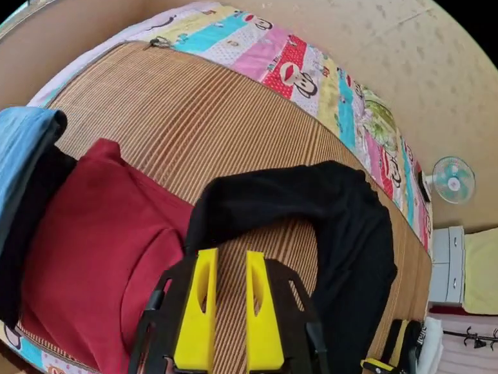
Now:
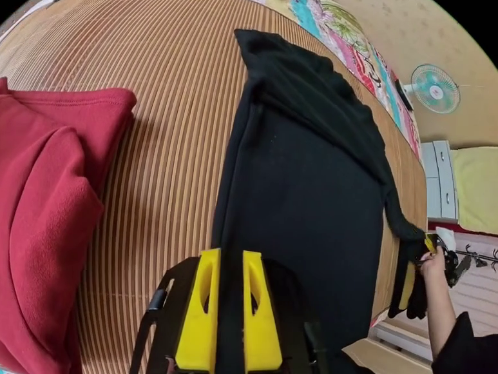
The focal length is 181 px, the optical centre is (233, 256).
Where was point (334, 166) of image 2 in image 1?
[338, 274]
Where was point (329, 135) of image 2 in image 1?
[339, 250]
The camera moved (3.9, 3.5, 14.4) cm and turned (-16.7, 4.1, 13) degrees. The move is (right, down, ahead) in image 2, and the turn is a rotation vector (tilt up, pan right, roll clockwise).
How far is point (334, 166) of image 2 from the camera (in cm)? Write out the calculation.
Match in image 1: (338, 274)
Lens distortion: too large to triangulate
Depth by eye ≈ 30.3 cm
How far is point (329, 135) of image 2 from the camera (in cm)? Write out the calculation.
Match in image 1: (339, 250)
Lens distortion: too large to triangulate
Depth by eye ≈ 27.6 cm
